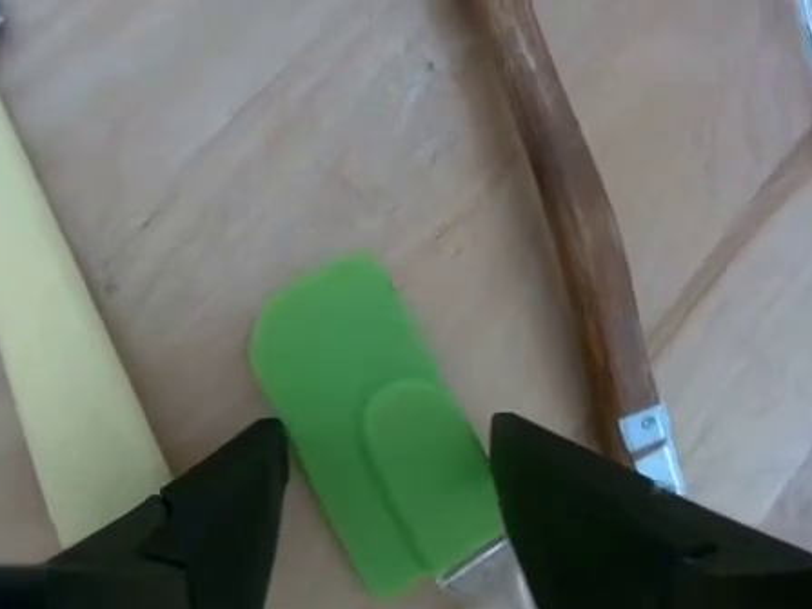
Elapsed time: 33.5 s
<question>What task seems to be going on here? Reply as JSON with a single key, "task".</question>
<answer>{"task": "gripper positioned around a green spatula, possibly to pick it up"}</answer>
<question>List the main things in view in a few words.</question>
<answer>Green spatula, pale yellow object, brown wooden handle, dark gripper fingers</answer>
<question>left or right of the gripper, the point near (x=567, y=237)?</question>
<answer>right</answer>
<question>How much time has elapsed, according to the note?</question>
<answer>33.5 s</answer>
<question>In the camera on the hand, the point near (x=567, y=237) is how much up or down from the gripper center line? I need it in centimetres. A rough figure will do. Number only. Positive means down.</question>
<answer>-4</answer>
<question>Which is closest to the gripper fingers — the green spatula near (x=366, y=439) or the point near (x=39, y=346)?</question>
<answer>green spatula</answer>
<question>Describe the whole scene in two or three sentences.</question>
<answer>A green spatula lies on a light wood-look surface, between the two dark fingers of a gripper. A long pale yellow object is on the left, and a brown wooden handle with a metal fitting is on the right. Small parts of other items show at the edges of the photo.</answer>
